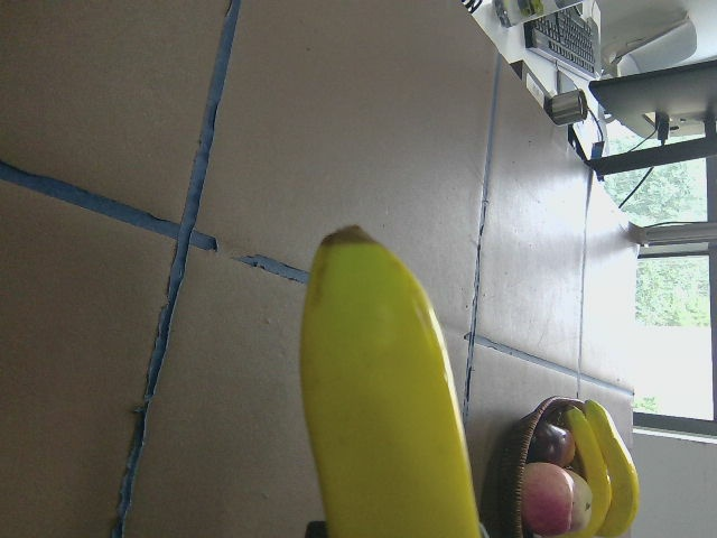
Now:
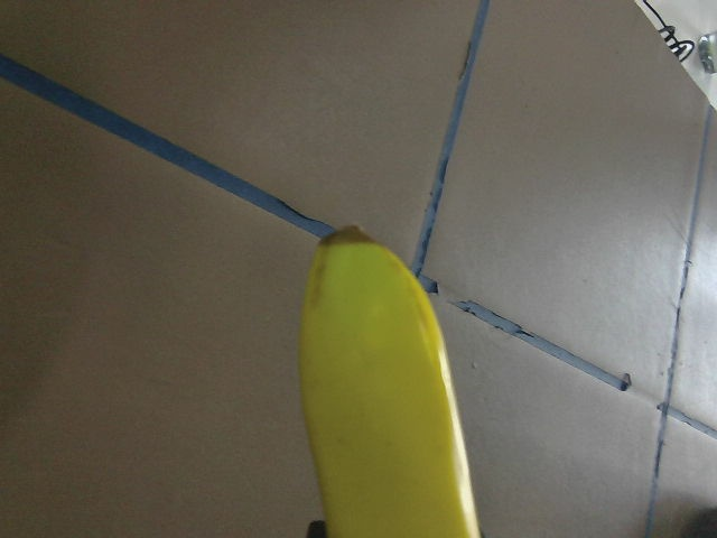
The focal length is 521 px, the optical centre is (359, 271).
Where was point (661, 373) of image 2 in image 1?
[466, 306]
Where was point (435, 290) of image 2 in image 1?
[213, 247]
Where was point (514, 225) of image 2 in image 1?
[303, 174]
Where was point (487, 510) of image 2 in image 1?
[296, 460]
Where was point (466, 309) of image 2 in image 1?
[254, 264]
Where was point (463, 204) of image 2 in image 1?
[240, 153]
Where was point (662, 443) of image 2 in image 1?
[471, 369]
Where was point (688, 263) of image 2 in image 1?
[486, 203]
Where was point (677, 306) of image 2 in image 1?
[477, 243]
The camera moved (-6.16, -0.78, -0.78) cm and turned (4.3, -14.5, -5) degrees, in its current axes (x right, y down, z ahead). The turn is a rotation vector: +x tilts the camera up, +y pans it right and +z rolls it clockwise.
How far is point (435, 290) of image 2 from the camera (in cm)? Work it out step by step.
Match in image 1: (213, 247)
Lens distortion: small
Corrected for the turn = (213, 247) rotated by (-4.3, 14.5, 5) degrees = (349, 280)
Disparity in x = 349 - 435 = -86 px
Pixels from centre = 349 - 359 = -10 px
Depth = (focal length * move right - pixels from centre * move ahead) / disparity = (521 * (-6.16) - (-10) * (-0.78)) / (-86) = (-3209.36 - 7.8) / (-86) = -3217.16 / (-86) = 37.4 cm
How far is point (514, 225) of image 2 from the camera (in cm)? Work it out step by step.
Match in image 1: (303, 174)
Lens distortion: small
Corrected for the turn = (303, 174) rotated by (-4.3, 14.5, 5) degrees = (442, 215)
Disparity in x = 442 - 514 = -72 px
Pixels from centre = 442 - 359 = 83 px
Depth = (focal length * move right - pixels from centre * move ahead) / disparity = (521 * (-6.16) - 83 * (-0.78)) / (-72) = (-3209.36 - (-64.74)) / (-72) = -3144.62 / (-72) = 43.7 cm
